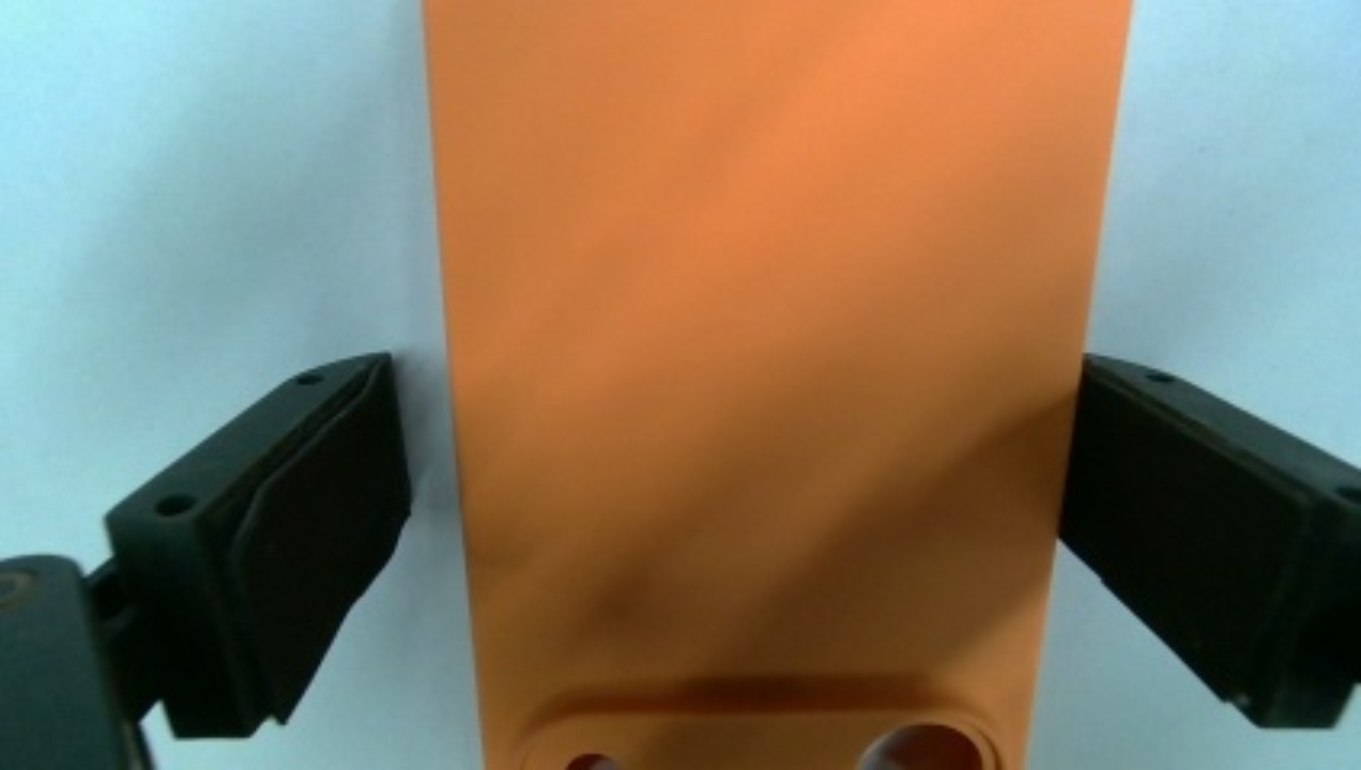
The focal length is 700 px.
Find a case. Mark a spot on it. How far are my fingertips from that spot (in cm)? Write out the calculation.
Where the fingertips would meet: at (742, 397), depth ~ 11.2 cm
Case: at (771, 351), depth ~ 7.6 cm
Ahead = object depth - fingertip depth = 7.6 - 11.2 = -3.6 cm
Right of the fingertips ~ 0.0 cm
Down from the fingertips ~ -0.6 cm
Straight-line distance = sqrt(ahead**2 + right**2 + down**2) = sqrt((-3.6)**2 + 0.0**2 + (-0.6)**2) = 3.6 cm
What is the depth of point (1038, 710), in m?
0.111
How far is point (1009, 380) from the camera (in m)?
0.077
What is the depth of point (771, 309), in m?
0.075
